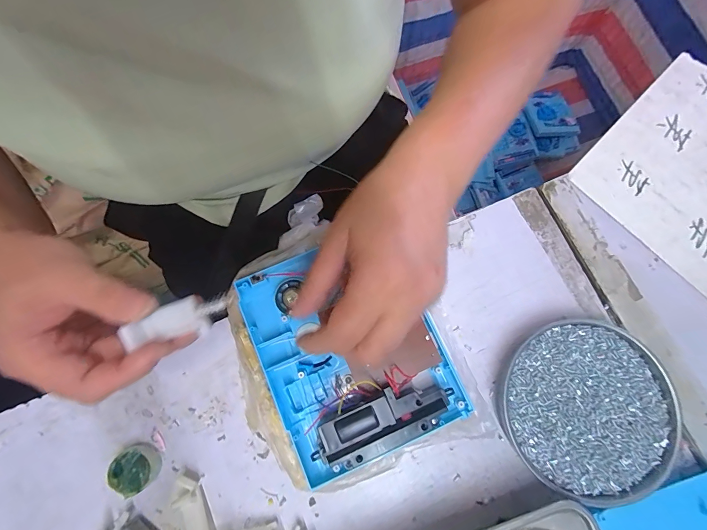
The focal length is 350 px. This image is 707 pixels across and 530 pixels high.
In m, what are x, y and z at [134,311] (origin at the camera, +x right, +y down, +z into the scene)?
(-0.120, 0.026, 0.191)

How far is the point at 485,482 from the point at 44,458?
36.1 centimetres

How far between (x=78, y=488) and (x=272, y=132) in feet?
1.049

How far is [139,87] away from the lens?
0.183m

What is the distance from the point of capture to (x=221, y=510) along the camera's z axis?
280 mm

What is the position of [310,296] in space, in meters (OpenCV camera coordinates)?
(-0.026, 0.019, 0.215)

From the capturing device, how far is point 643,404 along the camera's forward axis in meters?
0.286

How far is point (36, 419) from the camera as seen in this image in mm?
291

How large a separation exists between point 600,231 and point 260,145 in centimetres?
31.6

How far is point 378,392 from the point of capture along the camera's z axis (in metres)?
0.252

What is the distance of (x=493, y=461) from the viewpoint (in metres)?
0.290

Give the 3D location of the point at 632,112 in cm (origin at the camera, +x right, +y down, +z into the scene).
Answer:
(29.0, -15.8, 36.5)

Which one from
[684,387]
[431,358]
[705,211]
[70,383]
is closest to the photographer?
[70,383]

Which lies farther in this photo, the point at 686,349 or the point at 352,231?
the point at 686,349

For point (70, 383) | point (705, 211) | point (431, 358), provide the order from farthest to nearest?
point (705, 211) → point (431, 358) → point (70, 383)

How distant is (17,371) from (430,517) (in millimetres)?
294

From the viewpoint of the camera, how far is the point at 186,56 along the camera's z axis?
7.10 inches

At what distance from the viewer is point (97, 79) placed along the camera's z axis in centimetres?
17.5

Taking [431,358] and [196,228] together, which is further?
[196,228]

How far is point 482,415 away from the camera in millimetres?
270

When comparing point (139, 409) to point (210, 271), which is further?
point (210, 271)

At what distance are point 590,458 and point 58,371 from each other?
0.366 meters

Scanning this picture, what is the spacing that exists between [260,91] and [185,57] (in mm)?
40
